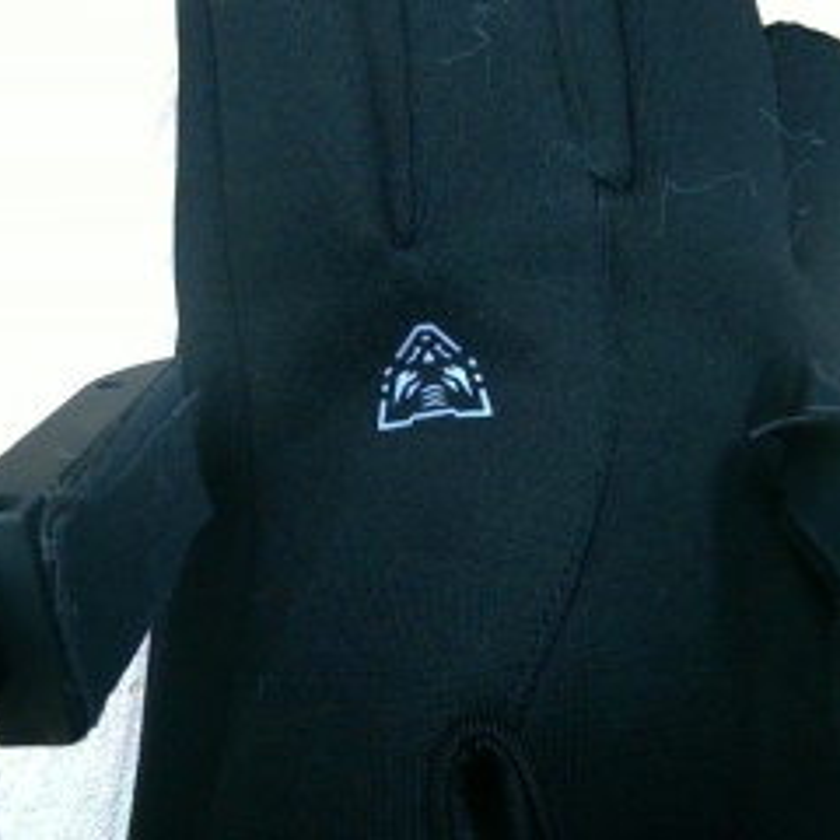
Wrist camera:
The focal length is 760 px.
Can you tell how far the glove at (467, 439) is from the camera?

About 10 cm.

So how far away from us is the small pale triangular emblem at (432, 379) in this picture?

About 10 cm.

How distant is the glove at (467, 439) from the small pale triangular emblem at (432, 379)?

About 1 cm.

